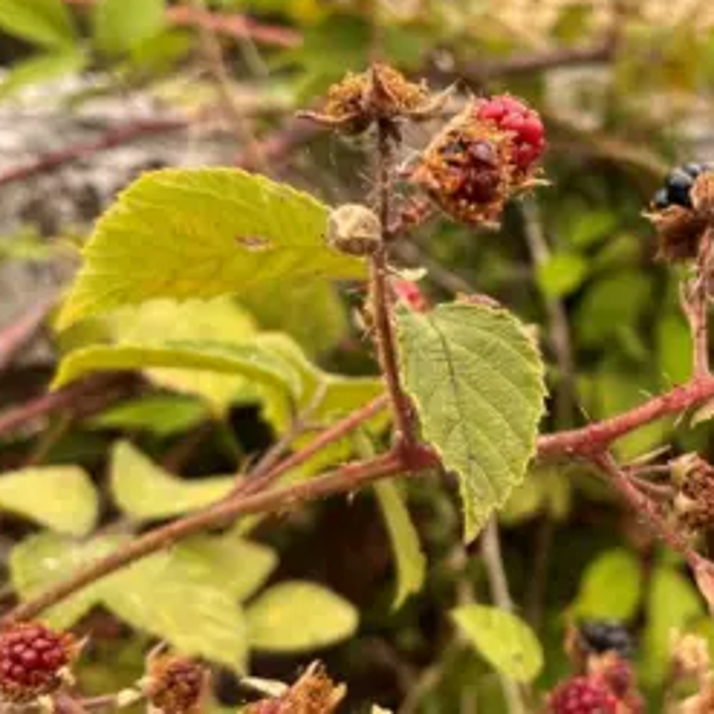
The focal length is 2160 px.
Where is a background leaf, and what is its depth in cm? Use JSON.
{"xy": [200, 241], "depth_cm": 32.0}
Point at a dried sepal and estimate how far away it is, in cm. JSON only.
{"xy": [374, 102], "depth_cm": 28.6}
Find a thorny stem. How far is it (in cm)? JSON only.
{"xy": [383, 284], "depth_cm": 29.3}
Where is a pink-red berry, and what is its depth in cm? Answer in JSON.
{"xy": [27, 660], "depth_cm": 30.5}
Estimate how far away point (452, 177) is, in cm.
29.0
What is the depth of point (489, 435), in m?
0.30
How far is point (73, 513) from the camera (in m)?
0.41
